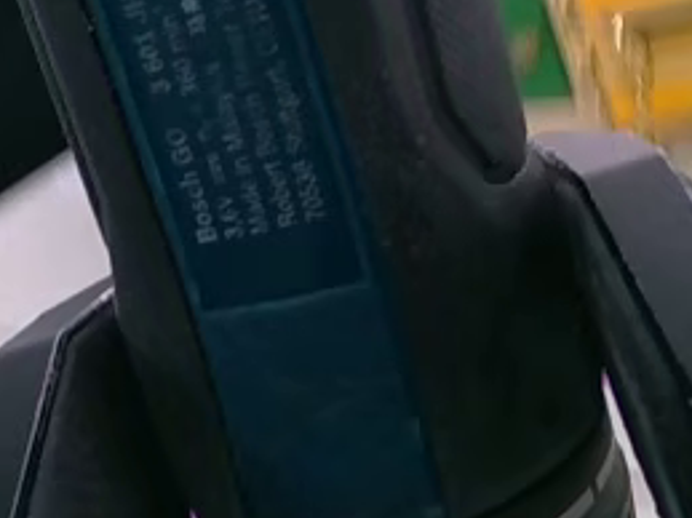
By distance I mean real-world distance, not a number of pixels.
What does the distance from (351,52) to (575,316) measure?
0.027 m

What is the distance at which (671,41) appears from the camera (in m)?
0.390

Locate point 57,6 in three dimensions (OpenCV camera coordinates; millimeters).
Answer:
(-18, -16, 66)

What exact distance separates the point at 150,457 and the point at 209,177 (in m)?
0.026

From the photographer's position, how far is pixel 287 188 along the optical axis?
0.221ft

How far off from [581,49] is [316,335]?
359 millimetres

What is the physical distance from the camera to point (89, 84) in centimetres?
6.7

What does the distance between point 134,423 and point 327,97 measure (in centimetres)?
3.2

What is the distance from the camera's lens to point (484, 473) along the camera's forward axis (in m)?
0.076

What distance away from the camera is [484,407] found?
7.4cm

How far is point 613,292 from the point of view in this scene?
69mm

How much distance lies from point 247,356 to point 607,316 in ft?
0.079

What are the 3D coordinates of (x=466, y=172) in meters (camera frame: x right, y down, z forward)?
(0.008, -0.006, 0.070)

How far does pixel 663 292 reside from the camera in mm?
65

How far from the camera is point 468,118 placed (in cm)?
7.0

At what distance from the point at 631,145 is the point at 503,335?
0.070 ft

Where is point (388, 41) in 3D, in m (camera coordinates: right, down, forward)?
(0.003, -0.014, 0.066)

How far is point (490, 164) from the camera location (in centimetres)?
7.2
